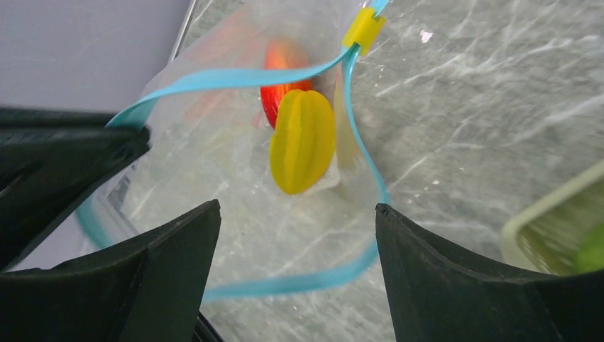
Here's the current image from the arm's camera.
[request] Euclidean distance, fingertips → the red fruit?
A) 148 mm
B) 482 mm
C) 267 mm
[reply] C
